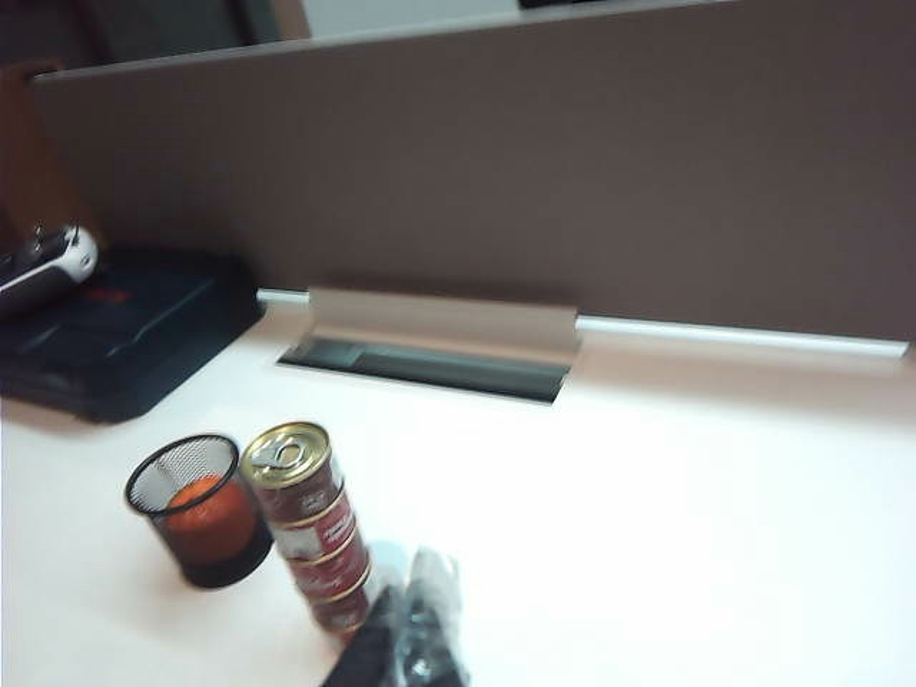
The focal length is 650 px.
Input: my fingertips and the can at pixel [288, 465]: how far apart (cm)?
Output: 31.4 cm.
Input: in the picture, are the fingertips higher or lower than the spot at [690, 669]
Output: Higher.
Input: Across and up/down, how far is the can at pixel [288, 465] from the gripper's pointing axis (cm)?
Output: Left: 10.3 cm, down: 18.7 cm.
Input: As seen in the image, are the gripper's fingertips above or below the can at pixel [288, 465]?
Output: Below.
